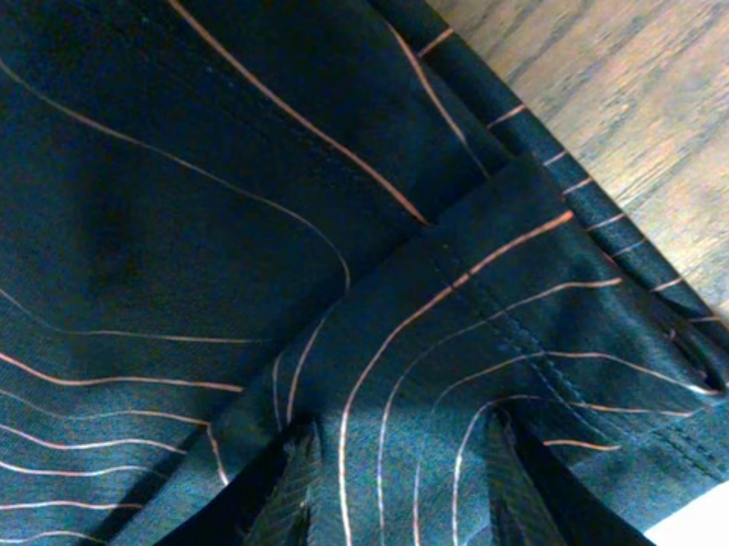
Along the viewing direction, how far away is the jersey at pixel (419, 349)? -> Approximately 93 mm.
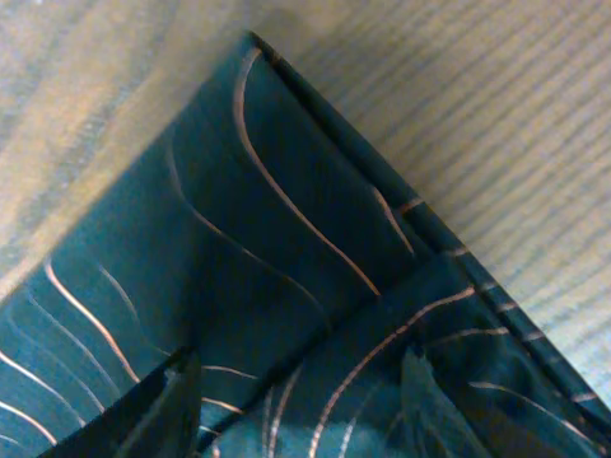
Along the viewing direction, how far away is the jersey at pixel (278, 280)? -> Approximately 103 mm.
